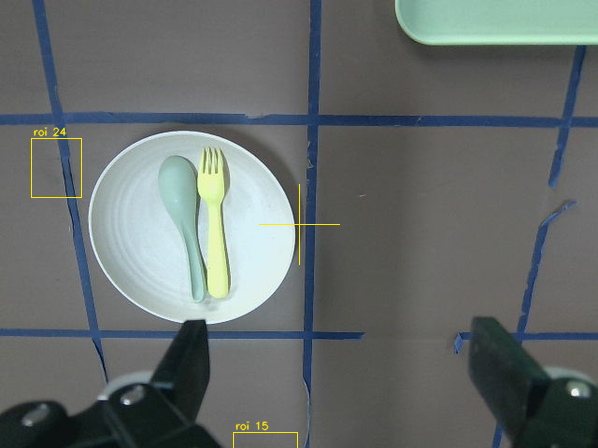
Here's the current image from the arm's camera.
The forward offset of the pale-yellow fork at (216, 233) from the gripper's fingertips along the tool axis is 27 cm.
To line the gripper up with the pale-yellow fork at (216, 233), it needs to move 11 cm left.
